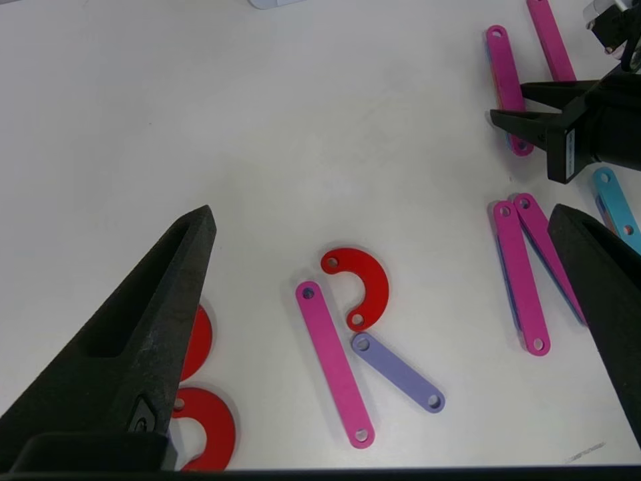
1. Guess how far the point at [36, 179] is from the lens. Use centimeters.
36.5 centimeters
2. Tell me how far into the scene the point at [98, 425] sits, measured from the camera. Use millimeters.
67 millimeters
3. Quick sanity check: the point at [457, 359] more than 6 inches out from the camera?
Yes
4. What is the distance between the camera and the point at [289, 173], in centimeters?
36.9 centimeters
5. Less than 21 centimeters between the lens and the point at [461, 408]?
No
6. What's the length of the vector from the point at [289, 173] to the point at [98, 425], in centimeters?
31.3 centimeters
